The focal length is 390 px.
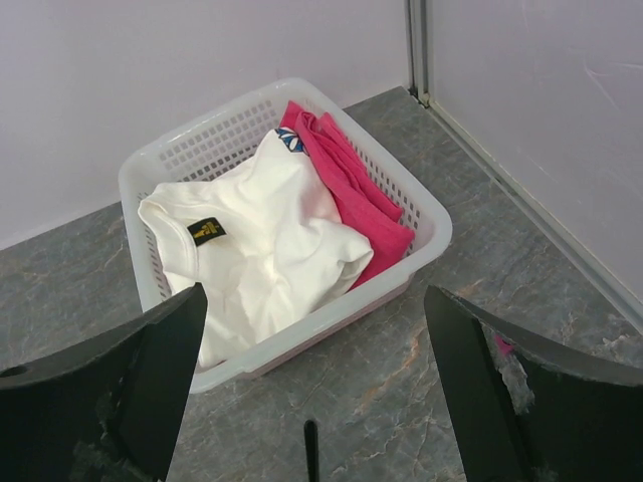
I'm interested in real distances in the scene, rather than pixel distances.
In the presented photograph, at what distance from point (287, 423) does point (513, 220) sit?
0.316m

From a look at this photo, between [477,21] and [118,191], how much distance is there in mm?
561

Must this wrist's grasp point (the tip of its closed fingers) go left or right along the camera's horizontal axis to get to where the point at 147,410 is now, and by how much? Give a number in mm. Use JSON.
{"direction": "left", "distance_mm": 42}

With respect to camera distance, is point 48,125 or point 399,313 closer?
point 399,313

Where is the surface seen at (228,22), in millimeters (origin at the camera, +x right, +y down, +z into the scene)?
(-119, -286, 507)

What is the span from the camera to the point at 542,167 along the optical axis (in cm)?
44.4

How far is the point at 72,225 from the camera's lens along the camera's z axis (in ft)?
2.019

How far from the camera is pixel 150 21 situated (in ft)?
1.572

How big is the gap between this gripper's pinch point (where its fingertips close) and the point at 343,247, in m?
0.190

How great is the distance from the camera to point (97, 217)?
0.612 meters

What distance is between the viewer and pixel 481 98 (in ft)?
1.654

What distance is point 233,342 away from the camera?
1.072ft

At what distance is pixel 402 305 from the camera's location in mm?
400

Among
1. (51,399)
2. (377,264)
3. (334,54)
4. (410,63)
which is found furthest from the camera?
(410,63)

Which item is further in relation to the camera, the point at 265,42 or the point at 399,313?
the point at 265,42

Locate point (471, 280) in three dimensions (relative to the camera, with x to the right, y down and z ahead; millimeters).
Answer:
(155, 39, 399)

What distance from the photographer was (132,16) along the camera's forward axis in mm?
470

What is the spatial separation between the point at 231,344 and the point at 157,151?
0.299 metres

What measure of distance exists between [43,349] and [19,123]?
29.8 cm

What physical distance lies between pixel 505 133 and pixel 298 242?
31.1cm

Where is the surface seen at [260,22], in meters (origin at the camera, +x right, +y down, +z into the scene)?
(-0.079, -0.292, 0.519)

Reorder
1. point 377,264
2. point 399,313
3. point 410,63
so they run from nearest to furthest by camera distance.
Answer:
point 377,264, point 399,313, point 410,63

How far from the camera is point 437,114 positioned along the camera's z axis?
1.927 feet

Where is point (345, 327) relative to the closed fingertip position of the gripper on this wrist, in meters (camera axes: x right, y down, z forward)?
(0.028, 0.067, 0.251)

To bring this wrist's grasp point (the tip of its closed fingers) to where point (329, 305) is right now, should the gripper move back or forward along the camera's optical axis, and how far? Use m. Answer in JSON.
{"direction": "forward", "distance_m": 0.150}

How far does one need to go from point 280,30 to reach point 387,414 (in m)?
0.493

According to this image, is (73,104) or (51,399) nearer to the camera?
(51,399)
